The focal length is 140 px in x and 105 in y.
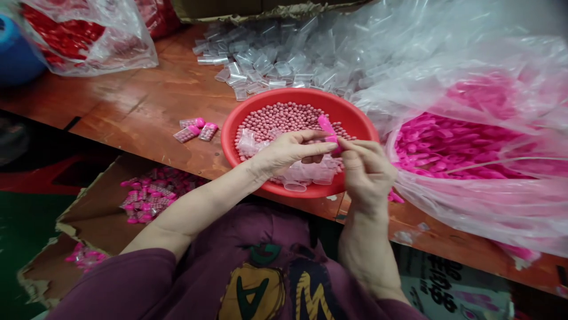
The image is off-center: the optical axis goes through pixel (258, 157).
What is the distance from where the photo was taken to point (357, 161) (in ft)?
0.62

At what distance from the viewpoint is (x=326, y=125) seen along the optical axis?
0.20 metres

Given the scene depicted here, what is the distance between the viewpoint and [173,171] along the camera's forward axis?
0.69 m

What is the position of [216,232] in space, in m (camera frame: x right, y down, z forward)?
(-0.099, 0.235, 0.331)

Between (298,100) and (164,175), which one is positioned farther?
(164,175)

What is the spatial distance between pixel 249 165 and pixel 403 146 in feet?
1.58

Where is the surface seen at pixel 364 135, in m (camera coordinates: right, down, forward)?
(0.241, -0.065, 0.315)

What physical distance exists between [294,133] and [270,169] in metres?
0.08

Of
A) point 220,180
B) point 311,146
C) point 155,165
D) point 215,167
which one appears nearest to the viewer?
point 311,146

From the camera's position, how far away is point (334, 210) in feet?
1.18

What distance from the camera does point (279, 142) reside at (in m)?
0.21

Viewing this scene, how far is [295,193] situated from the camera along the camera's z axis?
25.6 centimetres

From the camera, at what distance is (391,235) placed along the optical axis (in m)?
0.34

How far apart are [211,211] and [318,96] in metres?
0.40

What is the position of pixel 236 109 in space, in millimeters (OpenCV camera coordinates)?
(-47, -144, 314)

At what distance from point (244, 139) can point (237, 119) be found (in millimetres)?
62

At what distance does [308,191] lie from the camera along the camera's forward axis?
0.870ft

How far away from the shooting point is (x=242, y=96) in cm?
45.7

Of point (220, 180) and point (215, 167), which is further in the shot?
point (215, 167)

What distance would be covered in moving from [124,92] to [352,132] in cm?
71.5

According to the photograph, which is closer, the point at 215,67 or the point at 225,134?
the point at 225,134

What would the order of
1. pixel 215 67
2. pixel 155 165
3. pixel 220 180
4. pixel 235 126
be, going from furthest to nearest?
pixel 155 165 → pixel 215 67 → pixel 235 126 → pixel 220 180

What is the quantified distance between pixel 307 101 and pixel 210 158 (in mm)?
326
